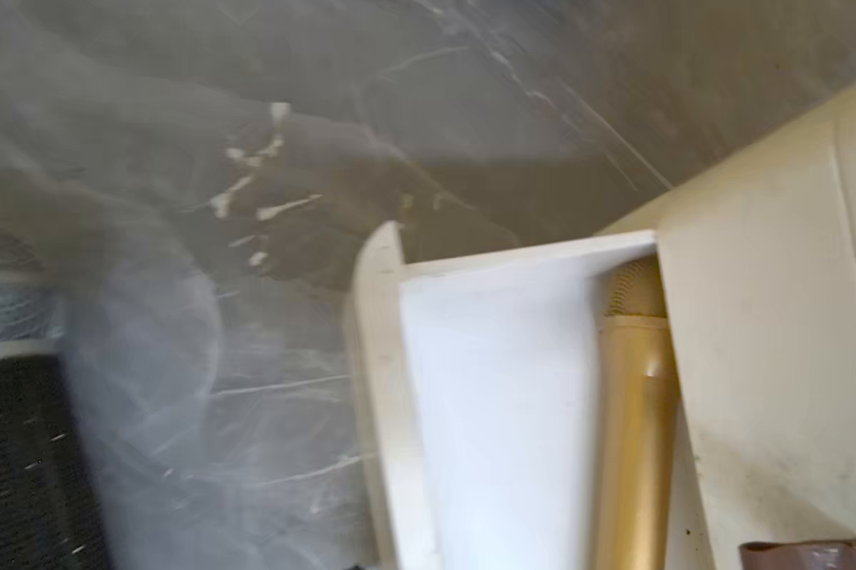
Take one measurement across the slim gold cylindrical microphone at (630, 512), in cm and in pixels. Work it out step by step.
Actual size ≈ 3.3 cm
Edges: (597, 511), (667, 515)
Size in the image = √((667 - 597)² + (515 - 511)²) = 70 px
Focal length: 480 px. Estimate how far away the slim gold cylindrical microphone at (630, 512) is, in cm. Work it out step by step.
Depth = focal length × actual size / size in the image = 480 × 3.3 / 70 = 22.6 cm
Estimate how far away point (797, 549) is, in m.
0.147
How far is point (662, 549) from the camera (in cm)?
22.9
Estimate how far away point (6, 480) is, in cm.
14.7
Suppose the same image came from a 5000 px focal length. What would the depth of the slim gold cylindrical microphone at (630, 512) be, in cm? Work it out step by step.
Depth = focal length × actual size / size in the image = 5000 × 3.3 / 70 = 235.7 cm
